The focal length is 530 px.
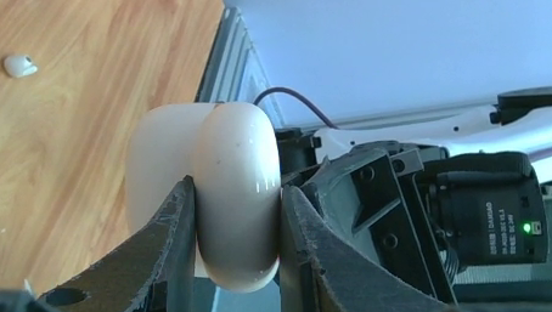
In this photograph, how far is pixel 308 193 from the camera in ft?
0.55

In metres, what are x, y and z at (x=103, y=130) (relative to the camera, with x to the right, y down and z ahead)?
(-0.156, -0.023, 0.466)

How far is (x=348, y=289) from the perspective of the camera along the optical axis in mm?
80

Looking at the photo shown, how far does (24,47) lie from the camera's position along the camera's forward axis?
14.97 inches

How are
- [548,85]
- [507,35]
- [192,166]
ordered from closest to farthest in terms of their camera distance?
[192,166]
[507,35]
[548,85]

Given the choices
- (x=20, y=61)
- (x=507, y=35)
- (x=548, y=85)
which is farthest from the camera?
(x=548, y=85)

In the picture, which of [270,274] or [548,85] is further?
[548,85]

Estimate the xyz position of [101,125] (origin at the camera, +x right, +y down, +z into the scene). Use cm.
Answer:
(-15.7, -2.7, 46.4)

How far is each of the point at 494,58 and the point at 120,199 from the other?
0.67 metres

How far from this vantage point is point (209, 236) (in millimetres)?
135

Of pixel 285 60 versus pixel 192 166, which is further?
pixel 285 60

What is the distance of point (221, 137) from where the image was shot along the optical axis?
5.34 inches

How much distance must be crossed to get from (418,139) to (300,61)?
0.41m

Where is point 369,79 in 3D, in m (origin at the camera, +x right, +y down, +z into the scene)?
(0.163, -0.136, 0.934)

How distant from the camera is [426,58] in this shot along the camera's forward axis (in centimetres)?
88.9

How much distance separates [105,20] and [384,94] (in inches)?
23.34

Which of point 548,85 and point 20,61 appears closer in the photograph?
point 20,61

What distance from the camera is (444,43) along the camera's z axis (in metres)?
0.86

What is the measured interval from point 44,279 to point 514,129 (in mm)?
400

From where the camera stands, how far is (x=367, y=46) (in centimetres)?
88.2

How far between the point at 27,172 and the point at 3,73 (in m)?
0.07

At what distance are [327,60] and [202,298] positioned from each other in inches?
18.88

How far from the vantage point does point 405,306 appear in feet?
0.24
